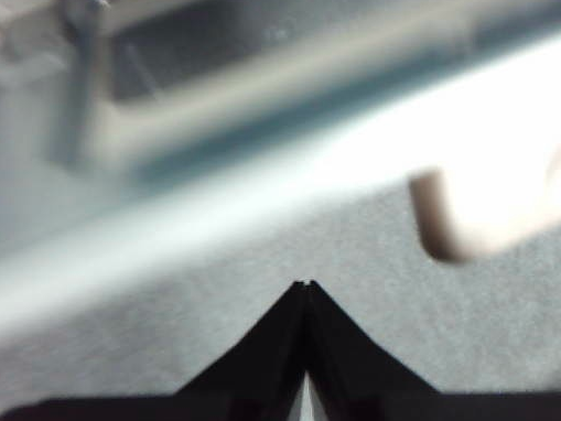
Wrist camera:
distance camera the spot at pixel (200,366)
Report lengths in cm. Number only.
23.7
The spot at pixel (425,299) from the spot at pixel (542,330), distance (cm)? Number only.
6.4
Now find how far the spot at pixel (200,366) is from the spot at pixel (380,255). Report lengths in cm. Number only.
9.9
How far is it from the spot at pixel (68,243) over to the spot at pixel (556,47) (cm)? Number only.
24.5
